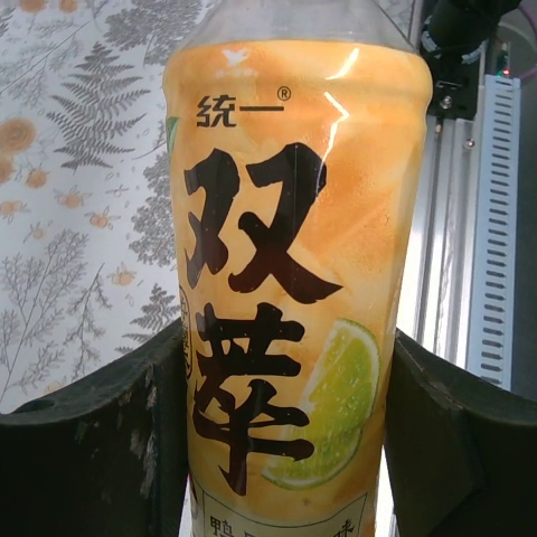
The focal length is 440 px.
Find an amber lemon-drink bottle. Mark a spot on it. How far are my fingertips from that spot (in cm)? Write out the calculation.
Where the fingertips would meet: pixel (285, 324), depth: about 14.9 cm
Amber lemon-drink bottle: pixel (298, 97), depth: about 7.4 cm
Ahead = object depth - fingertip depth = 7.4 - 14.9 = -7.5 cm
Right of the fingertips: about 0.1 cm
Down from the fingertips: about -4.8 cm
Total distance = sqrt(ahead^2 + right^2 + down^2) = sqrt((-7.5)^2 + 0.1^2 + (-4.8)^2) = 8.9 cm
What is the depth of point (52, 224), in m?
0.403
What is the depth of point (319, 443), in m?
0.093
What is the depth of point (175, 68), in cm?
8.3
